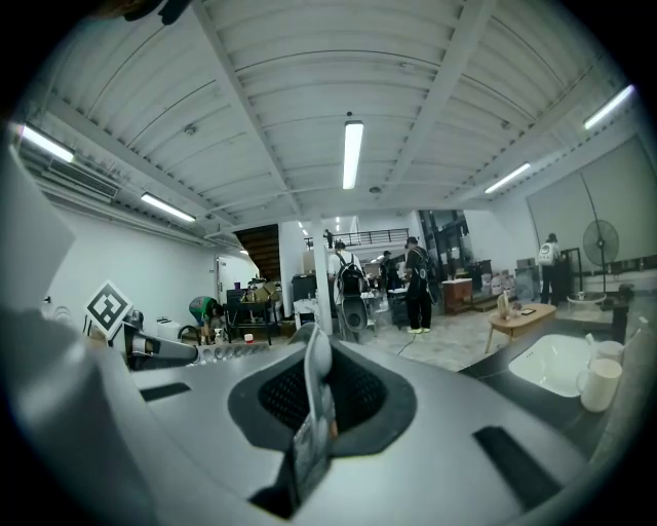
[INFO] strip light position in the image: (352, 153)
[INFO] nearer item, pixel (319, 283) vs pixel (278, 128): pixel (278, 128)
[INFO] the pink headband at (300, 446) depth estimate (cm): Can't see any pink headband
